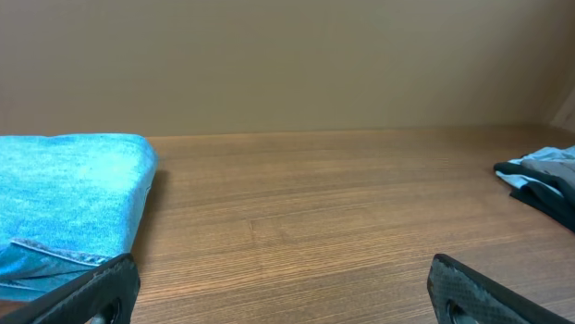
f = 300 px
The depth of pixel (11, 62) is 461 millimetres.
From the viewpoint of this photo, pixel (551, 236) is 413 millimetres away.
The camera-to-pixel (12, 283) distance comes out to 231 millimetres.
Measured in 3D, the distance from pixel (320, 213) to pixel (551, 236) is 322 millimetres.
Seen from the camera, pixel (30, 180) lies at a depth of 327 millimetres.
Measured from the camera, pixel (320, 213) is 413 millimetres away.
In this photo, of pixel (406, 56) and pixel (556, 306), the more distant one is pixel (406, 56).
